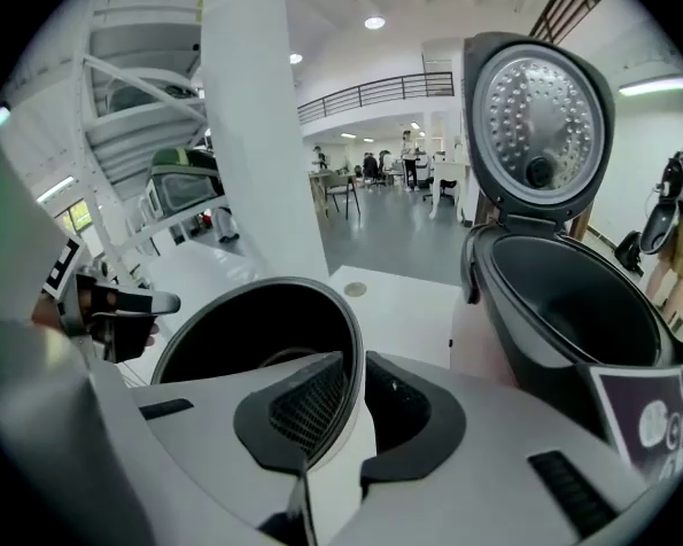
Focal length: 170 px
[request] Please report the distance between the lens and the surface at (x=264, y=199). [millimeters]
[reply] 499mm
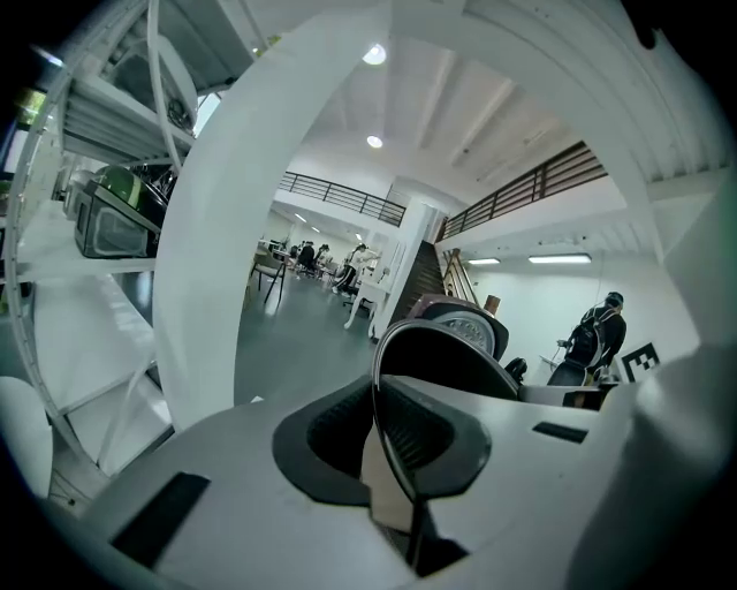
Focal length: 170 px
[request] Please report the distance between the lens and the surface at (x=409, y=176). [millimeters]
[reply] 5275mm
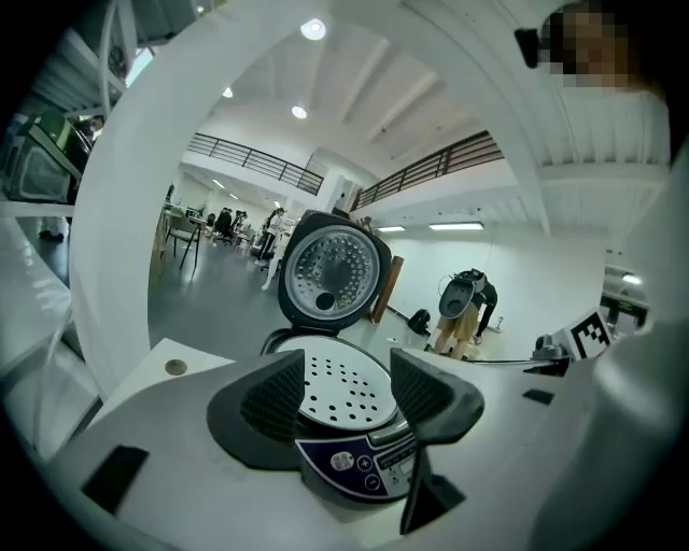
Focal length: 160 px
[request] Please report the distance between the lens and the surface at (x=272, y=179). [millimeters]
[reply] 4794mm
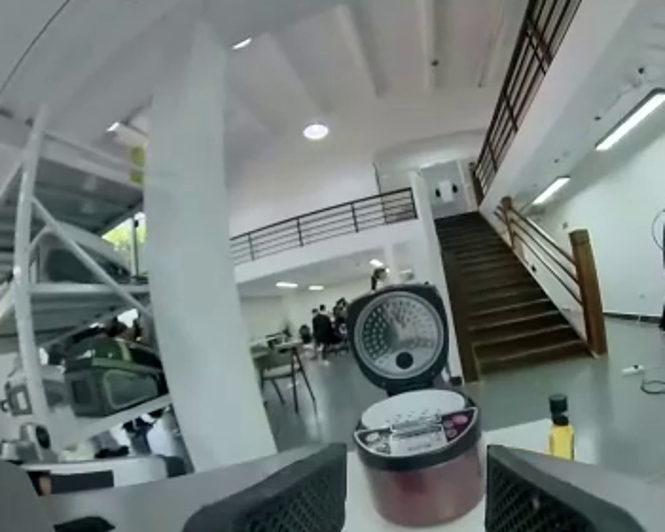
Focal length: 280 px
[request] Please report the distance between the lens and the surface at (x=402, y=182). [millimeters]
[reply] 6461mm
